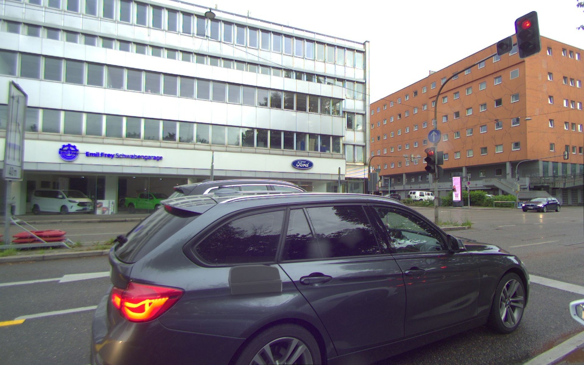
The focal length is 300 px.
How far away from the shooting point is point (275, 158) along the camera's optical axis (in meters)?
26.3

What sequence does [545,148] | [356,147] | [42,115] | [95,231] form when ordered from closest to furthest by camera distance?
[95,231] → [42,115] → [356,147] → [545,148]

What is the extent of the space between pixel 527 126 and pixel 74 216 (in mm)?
61479

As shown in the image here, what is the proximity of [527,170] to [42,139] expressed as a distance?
6486 centimetres

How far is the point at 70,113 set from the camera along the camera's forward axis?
2374 centimetres

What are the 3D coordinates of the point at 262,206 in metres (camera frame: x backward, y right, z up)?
(-2.09, -0.22, -0.14)

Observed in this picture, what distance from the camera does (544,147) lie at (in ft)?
168

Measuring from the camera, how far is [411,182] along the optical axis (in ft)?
236

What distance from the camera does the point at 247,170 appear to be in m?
25.4

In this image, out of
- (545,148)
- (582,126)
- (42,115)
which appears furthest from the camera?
(582,126)

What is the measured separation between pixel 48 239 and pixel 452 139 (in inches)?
2658

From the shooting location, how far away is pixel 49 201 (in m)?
23.5

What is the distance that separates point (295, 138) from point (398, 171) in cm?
5626

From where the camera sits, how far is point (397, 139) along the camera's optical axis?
3028 inches

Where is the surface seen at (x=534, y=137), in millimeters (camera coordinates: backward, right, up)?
(-50167, 40270, 7565)

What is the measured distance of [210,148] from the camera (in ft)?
79.6

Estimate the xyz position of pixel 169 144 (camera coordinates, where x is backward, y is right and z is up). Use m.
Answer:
(-23.14, -9.65, 3.02)

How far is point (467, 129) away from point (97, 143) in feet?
202

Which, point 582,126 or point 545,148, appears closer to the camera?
point 545,148

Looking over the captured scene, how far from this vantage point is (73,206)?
2291cm

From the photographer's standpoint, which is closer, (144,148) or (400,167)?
(144,148)

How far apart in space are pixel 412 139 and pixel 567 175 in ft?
95.5

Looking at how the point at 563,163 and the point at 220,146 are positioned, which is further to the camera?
the point at 563,163
